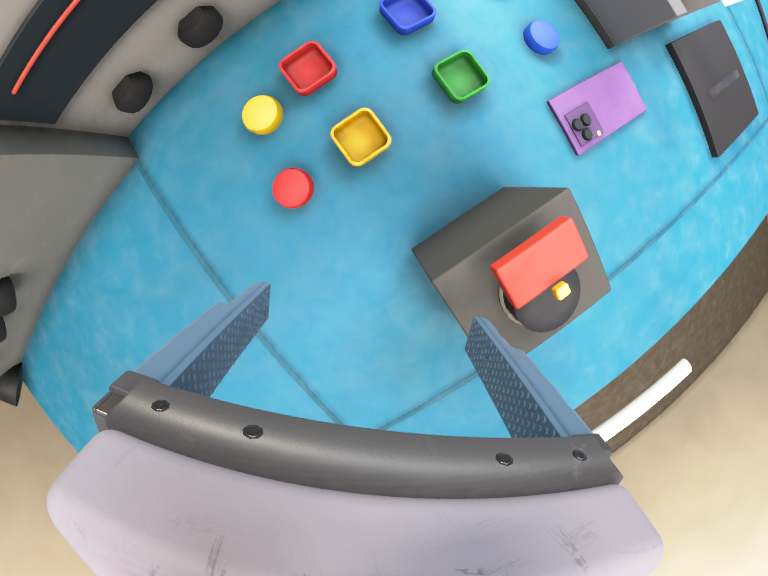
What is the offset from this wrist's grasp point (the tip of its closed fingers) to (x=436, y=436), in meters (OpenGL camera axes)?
(0.021, -0.017, 0.132)

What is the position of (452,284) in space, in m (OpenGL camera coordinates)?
(0.049, 0.003, -0.237)

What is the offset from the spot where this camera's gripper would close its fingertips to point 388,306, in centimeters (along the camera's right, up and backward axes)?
(1.4, -0.3, -18.1)

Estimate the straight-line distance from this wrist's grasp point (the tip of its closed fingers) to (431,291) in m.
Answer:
0.189

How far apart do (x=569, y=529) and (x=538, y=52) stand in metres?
0.442

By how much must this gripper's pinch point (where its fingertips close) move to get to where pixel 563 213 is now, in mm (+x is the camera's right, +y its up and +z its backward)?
(144, 75, -16)

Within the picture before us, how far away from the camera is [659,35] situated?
11.05 inches

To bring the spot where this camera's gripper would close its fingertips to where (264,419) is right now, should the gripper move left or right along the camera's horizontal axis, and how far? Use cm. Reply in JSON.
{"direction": "left", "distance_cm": 1.9}

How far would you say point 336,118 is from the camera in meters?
0.327

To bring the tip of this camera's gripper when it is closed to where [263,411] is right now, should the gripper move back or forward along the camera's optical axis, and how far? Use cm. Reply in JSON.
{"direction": "back", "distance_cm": 13.5}

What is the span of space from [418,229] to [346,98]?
6.56 inches

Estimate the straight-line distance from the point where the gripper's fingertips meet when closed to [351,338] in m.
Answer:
0.199

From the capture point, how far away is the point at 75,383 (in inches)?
16.44

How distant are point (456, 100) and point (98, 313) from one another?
57.0 cm

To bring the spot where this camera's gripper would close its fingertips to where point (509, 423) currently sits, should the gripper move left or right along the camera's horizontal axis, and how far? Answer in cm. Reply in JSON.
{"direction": "right", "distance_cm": 6.4}

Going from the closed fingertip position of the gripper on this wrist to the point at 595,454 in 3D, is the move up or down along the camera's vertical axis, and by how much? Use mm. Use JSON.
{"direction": "down", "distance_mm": 27}

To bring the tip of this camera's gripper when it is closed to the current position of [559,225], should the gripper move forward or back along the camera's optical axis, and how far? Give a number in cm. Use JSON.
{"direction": "back", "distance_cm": 2.9}

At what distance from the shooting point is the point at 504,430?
45.0 cm

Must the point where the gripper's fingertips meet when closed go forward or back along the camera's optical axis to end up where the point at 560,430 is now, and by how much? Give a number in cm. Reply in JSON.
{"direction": "back", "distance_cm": 10.7}

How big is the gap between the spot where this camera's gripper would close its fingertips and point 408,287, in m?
0.180
